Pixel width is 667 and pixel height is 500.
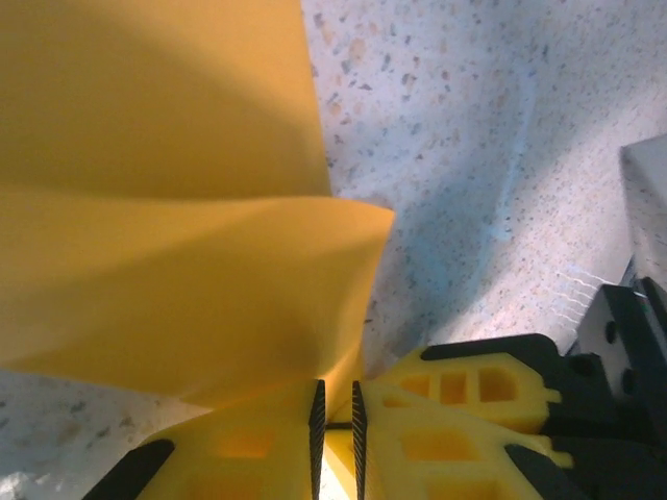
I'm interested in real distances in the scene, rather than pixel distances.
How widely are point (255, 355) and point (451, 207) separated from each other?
7.7 cm

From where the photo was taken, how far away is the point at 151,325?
0.069 m

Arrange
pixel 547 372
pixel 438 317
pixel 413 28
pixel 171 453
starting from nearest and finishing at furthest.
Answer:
1. pixel 171 453
2. pixel 413 28
3. pixel 547 372
4. pixel 438 317

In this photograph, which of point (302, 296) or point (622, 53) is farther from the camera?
point (622, 53)

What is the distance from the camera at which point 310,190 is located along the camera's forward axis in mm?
83

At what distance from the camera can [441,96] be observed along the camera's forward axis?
0.102 m

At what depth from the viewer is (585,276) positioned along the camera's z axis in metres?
0.328

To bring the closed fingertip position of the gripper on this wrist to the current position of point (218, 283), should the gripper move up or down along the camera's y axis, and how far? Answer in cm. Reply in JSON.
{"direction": "up", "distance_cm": 2.8}

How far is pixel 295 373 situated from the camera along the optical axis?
97mm

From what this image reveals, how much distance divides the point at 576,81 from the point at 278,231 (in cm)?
14.9

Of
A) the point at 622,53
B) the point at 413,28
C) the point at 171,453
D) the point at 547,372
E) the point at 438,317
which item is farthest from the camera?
the point at 622,53

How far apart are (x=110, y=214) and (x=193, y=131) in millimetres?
17

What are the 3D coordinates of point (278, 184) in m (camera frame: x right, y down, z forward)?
(-0.010, -0.012, 0.077)

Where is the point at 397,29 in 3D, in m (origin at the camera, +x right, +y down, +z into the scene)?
(0.013, -0.045, 0.083)

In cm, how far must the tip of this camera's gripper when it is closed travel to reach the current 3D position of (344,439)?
3.0

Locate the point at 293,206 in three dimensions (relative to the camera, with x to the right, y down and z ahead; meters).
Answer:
(-0.008, -0.008, 0.080)

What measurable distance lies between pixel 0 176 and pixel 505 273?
0.185 meters

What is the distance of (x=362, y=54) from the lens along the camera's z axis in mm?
79

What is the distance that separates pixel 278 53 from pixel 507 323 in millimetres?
199

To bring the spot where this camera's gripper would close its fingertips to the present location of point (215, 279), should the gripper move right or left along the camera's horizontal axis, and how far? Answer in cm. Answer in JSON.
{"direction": "left", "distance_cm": 2.3}

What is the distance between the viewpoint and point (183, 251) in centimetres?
6.7

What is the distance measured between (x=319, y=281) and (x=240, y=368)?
2.5cm

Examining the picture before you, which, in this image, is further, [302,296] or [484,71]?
[484,71]

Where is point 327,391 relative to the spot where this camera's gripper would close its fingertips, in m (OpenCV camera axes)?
(-0.003, 0.005, 0.019)

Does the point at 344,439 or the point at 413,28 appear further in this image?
the point at 344,439

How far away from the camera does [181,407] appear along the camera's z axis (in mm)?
82

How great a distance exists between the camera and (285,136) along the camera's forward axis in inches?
2.90
